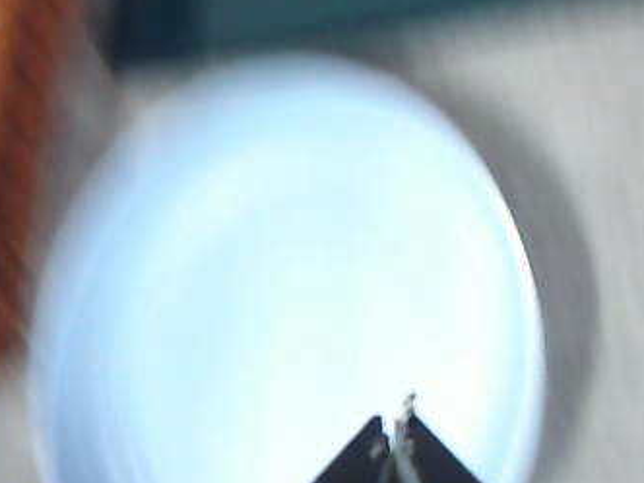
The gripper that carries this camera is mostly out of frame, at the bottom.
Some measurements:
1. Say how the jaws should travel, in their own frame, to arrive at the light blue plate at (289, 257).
Using the gripper's own axes, the move from the fingertips to the light blue plate at (289, 257) is 1.5 in to the left, 1.5 in down and 7.4 in forward.
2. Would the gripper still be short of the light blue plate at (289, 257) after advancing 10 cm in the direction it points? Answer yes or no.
Yes
